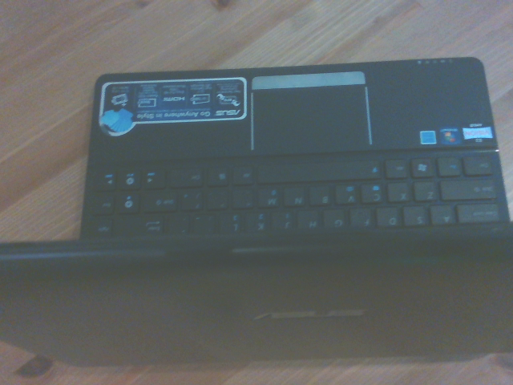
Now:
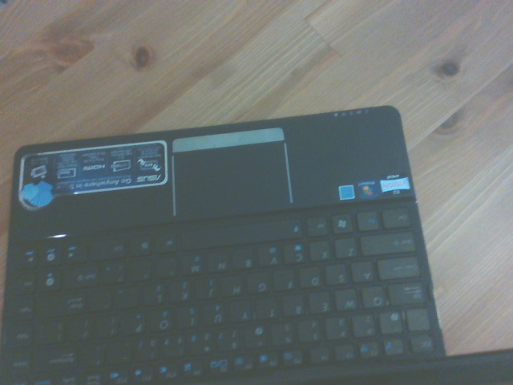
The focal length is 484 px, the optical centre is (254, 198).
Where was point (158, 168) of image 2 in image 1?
[237, 104]
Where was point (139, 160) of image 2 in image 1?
[218, 95]
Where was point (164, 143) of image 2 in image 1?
[244, 80]
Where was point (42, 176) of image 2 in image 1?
[123, 104]
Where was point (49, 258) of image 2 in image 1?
[128, 182]
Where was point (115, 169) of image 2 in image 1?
[195, 102]
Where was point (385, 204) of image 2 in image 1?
[467, 151]
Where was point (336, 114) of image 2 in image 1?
[419, 61]
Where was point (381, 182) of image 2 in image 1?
[464, 130]
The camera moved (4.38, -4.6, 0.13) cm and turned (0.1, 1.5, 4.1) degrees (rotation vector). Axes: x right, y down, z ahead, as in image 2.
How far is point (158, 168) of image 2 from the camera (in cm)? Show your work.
Same point in image 1: (237, 104)
Lens distortion: small
Without the rotation = (237, 104) rotated by (-0.1, -1.5, -4.1) degrees = (218, 107)
Parallax in y = 107 - 168 = -61 px
Pixels from centre = 107 - 198 = -91 px
Depth = (focal length × move down - pixels from centre × move ahead) / parallax = (484 × (-4.6) - (-91) × 0.13) / (-61) = (-2226.4 - (-11.83)) / (-61) = -2214.57 / (-61) = 36.3 cm
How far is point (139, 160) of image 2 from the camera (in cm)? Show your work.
Same point in image 1: (218, 95)
Lens distortion: small
Without the rotation = (218, 95) rotated by (-0.1, -1.5, -4.1) degrees = (198, 99)
Parallax in y = 99 - 160 = -61 px
Pixels from centre = 99 - 198 = -99 px
Depth = (focal length × move down - pixels from centre × move ahead) / parallax = (484 × (-4.6) - (-99) × 0.13) / (-61) = (-2226.4 - (-12.87)) / (-61) = -2213.53 / (-61) = 36.3 cm
